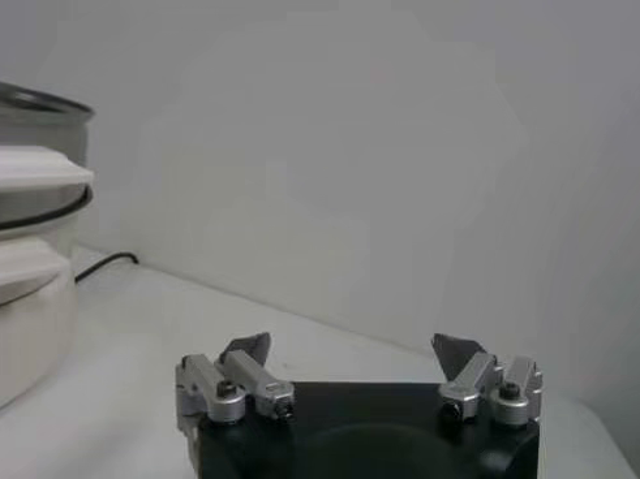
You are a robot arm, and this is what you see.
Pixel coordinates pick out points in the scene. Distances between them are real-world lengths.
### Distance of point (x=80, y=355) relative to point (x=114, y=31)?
approx. 17.0 inches

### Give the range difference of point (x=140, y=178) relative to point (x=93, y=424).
approx. 11.2 inches

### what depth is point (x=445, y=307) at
approx. 21.1 inches

